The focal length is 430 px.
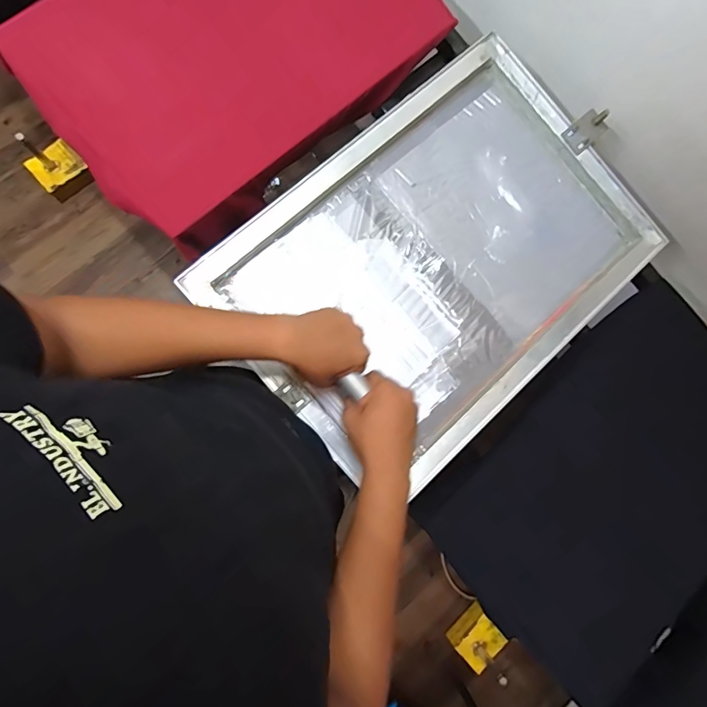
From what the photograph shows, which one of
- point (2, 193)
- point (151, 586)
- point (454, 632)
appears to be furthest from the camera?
point (2, 193)

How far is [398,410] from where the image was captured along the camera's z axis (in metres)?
0.52

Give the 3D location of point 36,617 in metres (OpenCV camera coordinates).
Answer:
(-0.258, 0.214, 0.351)

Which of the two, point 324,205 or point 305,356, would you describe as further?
point 324,205

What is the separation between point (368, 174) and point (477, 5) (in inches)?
26.18

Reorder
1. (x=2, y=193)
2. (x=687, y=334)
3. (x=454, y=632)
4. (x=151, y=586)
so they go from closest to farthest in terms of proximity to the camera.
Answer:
(x=151, y=586)
(x=687, y=334)
(x=454, y=632)
(x=2, y=193)

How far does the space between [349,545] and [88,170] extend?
66.0 cm

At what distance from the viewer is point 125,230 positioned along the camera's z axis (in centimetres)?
145.1

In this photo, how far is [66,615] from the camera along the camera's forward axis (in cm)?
36.3

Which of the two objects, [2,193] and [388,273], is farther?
[2,193]

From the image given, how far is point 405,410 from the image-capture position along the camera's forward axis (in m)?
0.52

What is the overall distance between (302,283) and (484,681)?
1607 millimetres

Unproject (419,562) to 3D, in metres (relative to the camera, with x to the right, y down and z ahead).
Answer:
(0.231, 0.733, 1.515)

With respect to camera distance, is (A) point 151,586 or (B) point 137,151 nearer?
(A) point 151,586

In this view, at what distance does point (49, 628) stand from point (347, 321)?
395 mm

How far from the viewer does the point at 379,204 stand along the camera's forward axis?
695 mm

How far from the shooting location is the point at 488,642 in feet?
2.23

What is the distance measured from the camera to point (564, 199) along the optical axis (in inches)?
28.93

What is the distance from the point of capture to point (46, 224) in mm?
1408

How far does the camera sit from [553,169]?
2.419 ft

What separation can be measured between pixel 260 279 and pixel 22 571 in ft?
1.46

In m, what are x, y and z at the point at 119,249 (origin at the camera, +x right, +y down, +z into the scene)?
(-0.774, -0.344, 1.429)

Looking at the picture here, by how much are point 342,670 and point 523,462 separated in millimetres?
423
